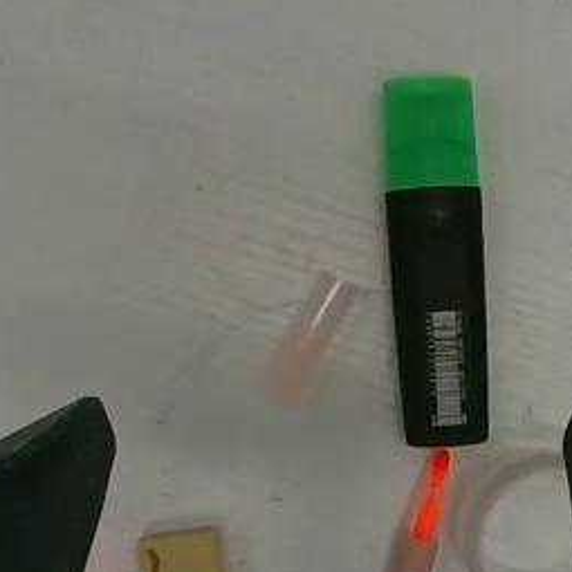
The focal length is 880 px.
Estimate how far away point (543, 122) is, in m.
0.27
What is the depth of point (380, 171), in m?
0.26
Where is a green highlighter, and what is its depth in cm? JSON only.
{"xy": [429, 126], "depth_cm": 24.7}
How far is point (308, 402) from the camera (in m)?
0.26
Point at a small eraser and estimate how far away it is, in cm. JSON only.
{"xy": [180, 564], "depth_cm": 24.1}
